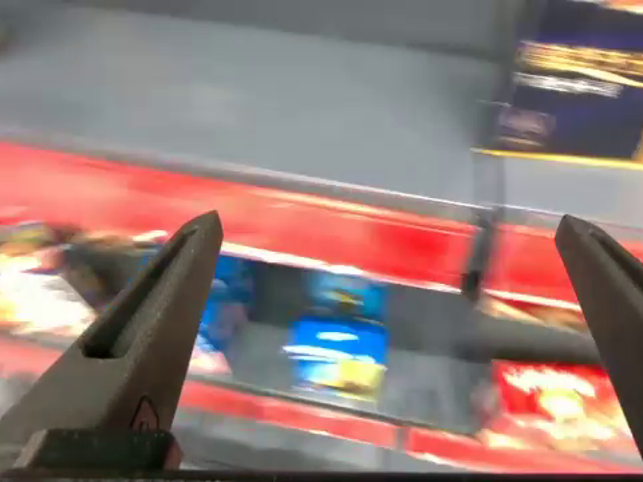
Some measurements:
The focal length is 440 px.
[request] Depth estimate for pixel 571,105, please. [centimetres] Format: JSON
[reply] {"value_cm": 19.6}
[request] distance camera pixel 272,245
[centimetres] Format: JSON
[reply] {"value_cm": 24.3}
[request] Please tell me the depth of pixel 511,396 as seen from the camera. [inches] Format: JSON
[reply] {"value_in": 17.5}
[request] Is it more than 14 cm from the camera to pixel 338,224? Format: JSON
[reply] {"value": true}
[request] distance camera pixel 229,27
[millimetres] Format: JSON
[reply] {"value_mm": 324}
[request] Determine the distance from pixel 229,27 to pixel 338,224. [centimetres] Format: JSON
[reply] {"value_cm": 19.2}
